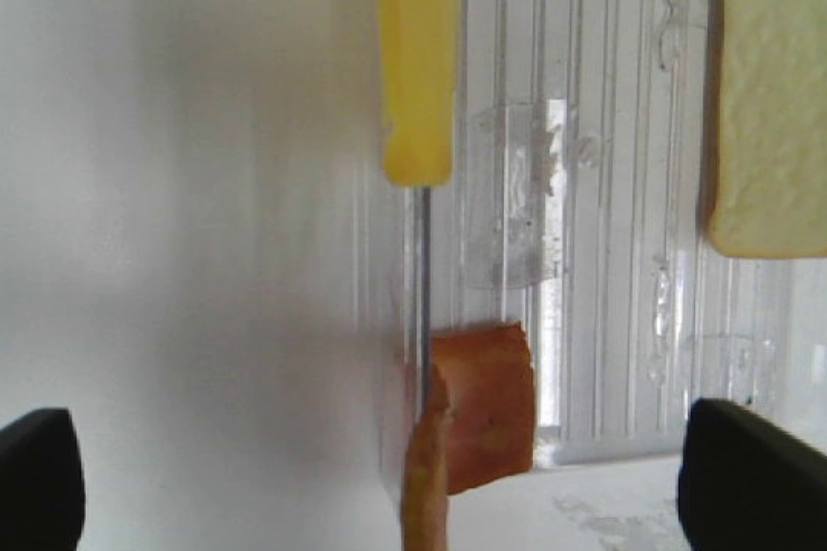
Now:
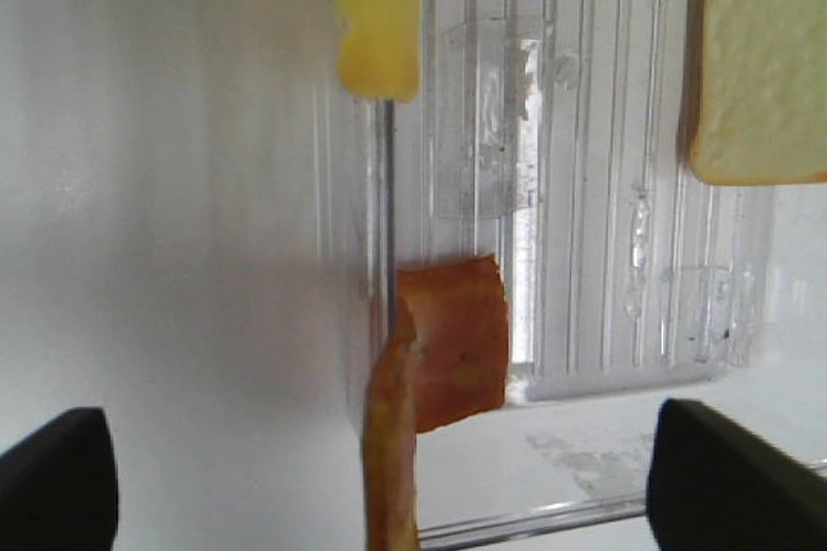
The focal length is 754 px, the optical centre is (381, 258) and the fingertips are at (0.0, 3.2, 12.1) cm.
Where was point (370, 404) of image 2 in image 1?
[408, 466]
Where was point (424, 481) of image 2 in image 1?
[454, 542]
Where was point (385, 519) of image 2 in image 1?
out of view
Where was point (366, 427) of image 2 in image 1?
[405, 488]
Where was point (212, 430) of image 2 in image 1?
[248, 489]
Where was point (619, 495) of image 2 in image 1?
out of view
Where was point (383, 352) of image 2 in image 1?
[419, 416]
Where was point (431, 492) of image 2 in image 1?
out of view
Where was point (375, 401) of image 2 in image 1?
[414, 463]
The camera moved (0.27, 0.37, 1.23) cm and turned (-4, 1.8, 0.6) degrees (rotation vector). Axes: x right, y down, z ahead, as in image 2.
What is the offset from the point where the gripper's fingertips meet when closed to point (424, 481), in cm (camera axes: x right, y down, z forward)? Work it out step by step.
Same point in image 1: (454, 542)
Lens distortion: small
With the camera's turn undone = (454, 542) rotated by (4, -1.8, -0.6) degrees = (431, 482)
Parallax in x = 431 - 424 = 7 px, too small to triangulate
Depth by eye ≈ 21.1 cm
Right of the camera = (x - centre x) * depth / focal length = (424 - 381) * 21.1 / 754 = 1.2 cm
Down from the camera = (y - centre y) * depth / focal length = (481 - 258) * 21.1 / 754 = 6.2 cm
Offset = (right, down, depth) - fingertips = (1.2, 6.2, 21.1) - (0.0, 3.2, 12.1) = (1.2, 3.0, 9.0) cm
If I closed now, would that point be between the fingertips? no
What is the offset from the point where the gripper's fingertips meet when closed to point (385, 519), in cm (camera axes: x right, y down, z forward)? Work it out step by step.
Same point in image 1: out of view, so can't triangulate
Depth by eye ≈ 10.3 cm
Right of the camera = (x - centre x) * depth / focal length = (385 - 381) * 10.3 / 754 = 0.1 cm
Down from the camera = (y - centre y) * depth / focal length = (519 - 258) * 10.3 / 754 = 3.6 cm
Offset = (right, down, depth) - fingertips = (0.1, 3.6, 10.3) - (0.0, 3.2, 12.1) = (0.1, 0.4, -1.8) cm
If I closed now, would that point be between the fingertips? yes
